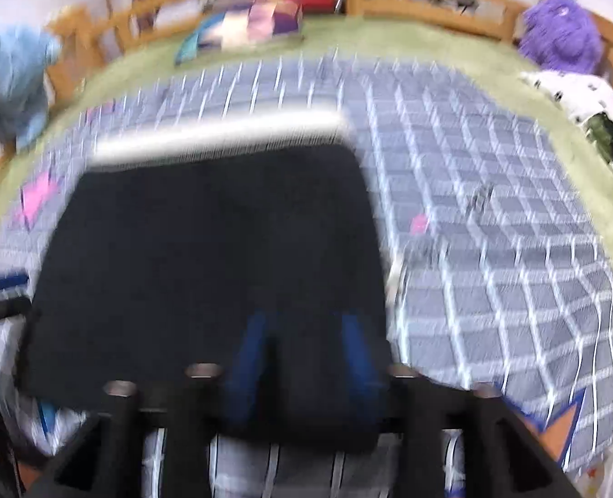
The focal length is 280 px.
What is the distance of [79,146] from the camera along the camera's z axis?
0.396 metres

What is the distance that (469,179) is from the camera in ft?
0.902

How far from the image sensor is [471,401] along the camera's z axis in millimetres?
62

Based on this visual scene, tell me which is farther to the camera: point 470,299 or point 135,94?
point 135,94

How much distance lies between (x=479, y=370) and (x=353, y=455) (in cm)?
10.8

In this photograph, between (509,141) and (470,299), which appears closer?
(470,299)

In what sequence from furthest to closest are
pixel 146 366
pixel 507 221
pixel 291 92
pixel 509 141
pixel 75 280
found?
pixel 291 92, pixel 509 141, pixel 507 221, pixel 75 280, pixel 146 366

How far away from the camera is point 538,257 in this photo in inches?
8.09

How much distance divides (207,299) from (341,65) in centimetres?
50.3

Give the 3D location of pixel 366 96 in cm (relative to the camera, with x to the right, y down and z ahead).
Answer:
(8.8, -22.2, 36.1)

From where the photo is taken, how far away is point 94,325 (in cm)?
16.1

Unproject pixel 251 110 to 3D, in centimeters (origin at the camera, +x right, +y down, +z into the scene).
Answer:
(-7.9, -20.1, 36.7)

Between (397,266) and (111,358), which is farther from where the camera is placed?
(397,266)

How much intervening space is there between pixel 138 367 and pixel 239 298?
85 mm

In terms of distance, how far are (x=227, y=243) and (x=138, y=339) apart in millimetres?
93

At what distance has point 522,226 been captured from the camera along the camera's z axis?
0.230 m

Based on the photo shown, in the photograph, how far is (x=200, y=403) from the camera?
0.214 feet

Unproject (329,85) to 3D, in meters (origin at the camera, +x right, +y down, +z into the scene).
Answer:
(0.037, -0.265, 0.400)

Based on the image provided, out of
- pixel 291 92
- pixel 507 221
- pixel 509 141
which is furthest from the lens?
pixel 291 92

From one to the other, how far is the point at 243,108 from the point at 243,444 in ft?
1.333

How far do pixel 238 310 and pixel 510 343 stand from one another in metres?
0.206

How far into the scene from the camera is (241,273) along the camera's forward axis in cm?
17.9

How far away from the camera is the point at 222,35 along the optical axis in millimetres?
567
